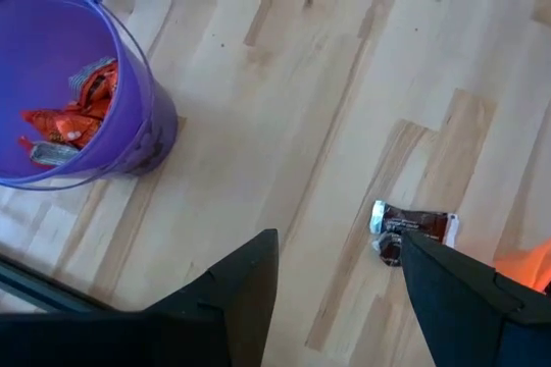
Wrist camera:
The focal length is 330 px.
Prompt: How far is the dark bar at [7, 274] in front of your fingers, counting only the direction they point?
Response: About 17.3 centimetres.

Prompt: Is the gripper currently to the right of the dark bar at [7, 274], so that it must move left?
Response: Yep.

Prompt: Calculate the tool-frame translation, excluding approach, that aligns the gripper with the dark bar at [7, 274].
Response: 30.7 centimetres left / 13.5 centimetres down.

